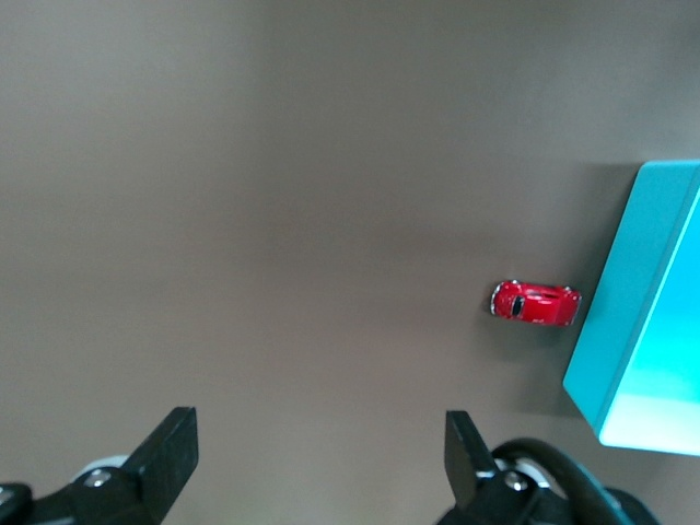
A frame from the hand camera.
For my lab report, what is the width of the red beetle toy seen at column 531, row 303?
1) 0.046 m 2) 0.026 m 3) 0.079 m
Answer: 1) 0.046 m
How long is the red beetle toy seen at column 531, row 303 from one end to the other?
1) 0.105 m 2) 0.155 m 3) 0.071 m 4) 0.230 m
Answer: 1) 0.105 m
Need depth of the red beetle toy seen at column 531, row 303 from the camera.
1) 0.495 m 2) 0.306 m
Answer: 1) 0.495 m
